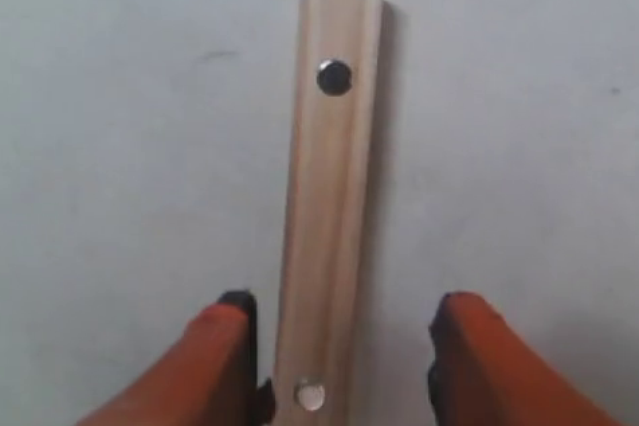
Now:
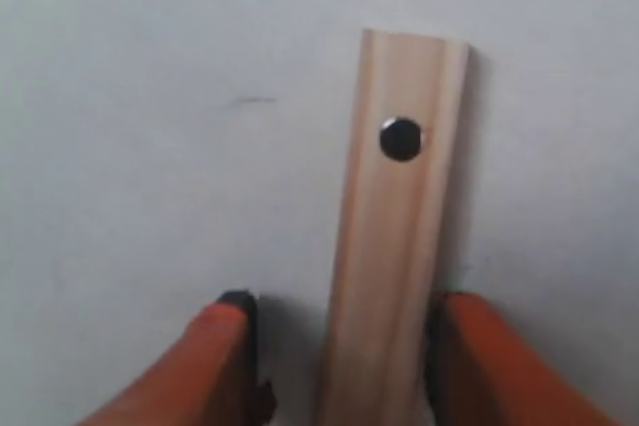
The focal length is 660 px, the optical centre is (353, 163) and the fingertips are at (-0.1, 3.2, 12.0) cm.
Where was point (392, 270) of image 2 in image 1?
[333, 189]
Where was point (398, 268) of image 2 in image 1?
[337, 187]
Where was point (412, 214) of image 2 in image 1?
[347, 139]
